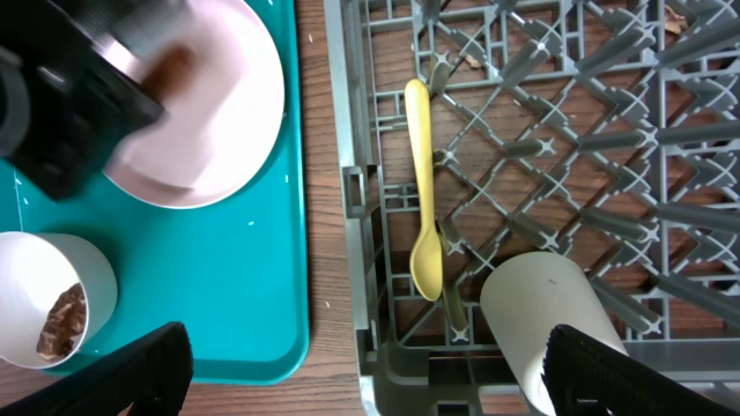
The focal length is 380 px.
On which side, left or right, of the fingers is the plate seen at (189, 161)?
left
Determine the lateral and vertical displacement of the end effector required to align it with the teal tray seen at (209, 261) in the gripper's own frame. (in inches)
5.6 in left, 4.5 in down
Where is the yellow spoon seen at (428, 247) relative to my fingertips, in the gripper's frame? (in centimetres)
4.3 cm right, 6.7 cm down, 16.0 cm forward
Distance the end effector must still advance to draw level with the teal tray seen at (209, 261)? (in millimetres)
212 mm
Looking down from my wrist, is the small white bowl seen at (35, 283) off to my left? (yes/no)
yes
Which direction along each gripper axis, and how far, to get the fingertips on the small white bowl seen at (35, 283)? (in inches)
12.3 in left, 5.5 in down, 8.4 in forward
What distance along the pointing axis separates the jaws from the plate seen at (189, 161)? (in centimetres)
23.9 cm
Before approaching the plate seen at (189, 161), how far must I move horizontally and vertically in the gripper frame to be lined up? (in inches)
6.1 in left, 1.1 in down
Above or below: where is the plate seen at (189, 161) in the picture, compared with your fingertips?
above
